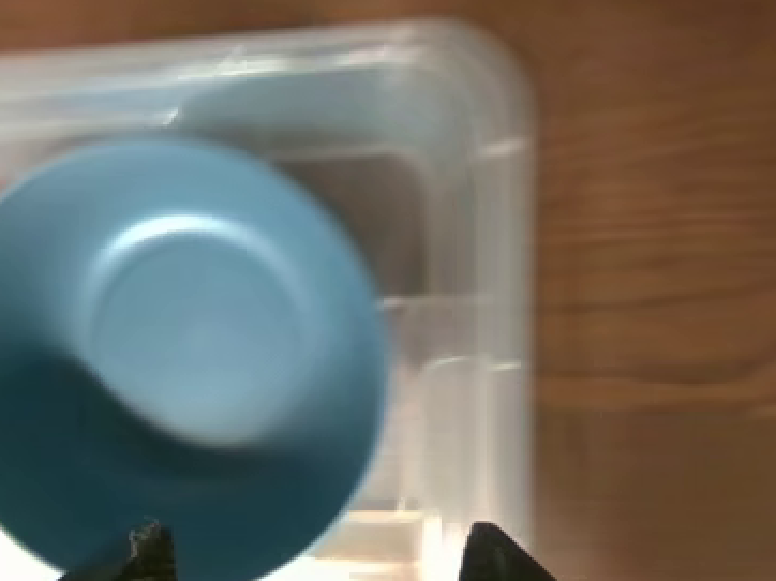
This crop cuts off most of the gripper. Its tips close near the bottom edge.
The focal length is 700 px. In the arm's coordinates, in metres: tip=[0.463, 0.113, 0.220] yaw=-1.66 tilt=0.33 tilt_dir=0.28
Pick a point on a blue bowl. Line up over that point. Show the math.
Blue bowl: at (159, 346)
Where the gripper would land: (366, 363)
Error right in the picture ≈ -0.096 m
Error up in the picture ≈ -0.003 m
Picture right, in the arm's axes = (cos(yaw), sin(yaw)) = (cos(-1.66), sin(-1.66)) = (-0.089, -0.996)
Picture up, in the arm's axes = (-sin(yaw), cos(yaw)) = (0.996, -0.089)
Move = error right × picture right + error up × picture up = -0.096 × (-0.089, -0.996) + (-0.003) × (0.996, -0.089) = (0.006, 0.096) m
Target = tip + move = (0.463, 0.113) + (0.006, 0.096) = (0.469, 0.209) m
Length of the move = √(0.006² + 0.096²) = 0.096 m
Lined up before the move (within 0.02 m)? 0.096 ≥ 0.02, so no
